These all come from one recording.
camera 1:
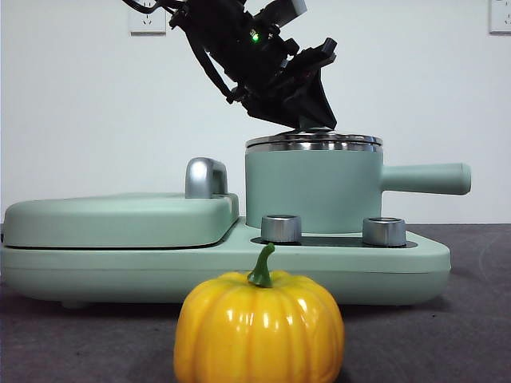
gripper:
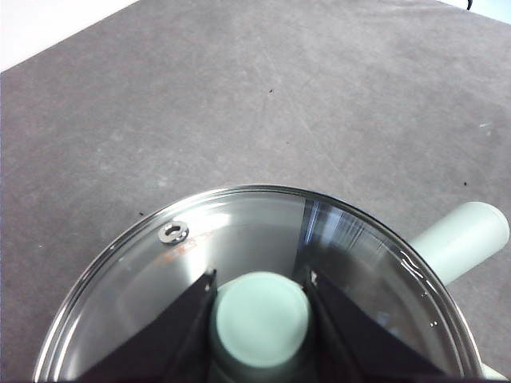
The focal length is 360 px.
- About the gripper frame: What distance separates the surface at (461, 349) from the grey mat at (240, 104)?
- 35.6 centimeters
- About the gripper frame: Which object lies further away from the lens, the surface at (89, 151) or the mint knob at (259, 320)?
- the surface at (89, 151)
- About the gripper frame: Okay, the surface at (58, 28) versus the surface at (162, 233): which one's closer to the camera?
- the surface at (162, 233)
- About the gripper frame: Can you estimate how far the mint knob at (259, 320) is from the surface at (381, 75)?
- 45.5 centimeters
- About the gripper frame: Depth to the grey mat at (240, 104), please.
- 43.6 centimeters
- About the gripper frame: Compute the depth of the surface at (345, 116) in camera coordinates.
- 43.1 centimeters
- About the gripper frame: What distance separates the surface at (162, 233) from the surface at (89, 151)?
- 26.6 centimeters
